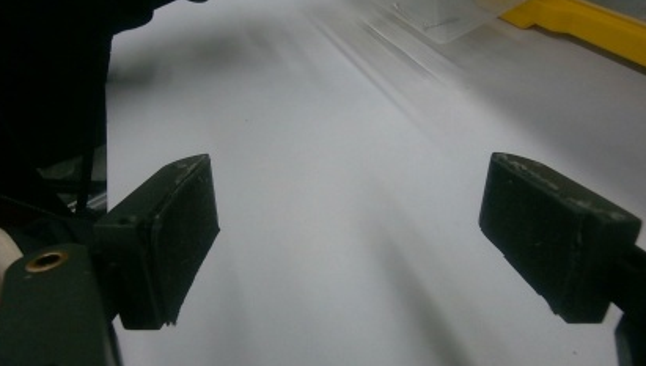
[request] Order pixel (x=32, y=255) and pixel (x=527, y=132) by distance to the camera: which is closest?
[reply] Pixel (x=32, y=255).
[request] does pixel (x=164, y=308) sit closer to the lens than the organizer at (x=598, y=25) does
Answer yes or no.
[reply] Yes.
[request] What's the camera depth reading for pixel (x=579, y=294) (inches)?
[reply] 2.6 inches.
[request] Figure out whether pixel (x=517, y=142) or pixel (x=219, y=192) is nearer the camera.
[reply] Pixel (x=517, y=142).
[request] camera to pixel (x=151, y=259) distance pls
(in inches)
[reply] 2.8 inches.
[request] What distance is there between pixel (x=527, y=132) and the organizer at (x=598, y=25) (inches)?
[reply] 3.3 inches.
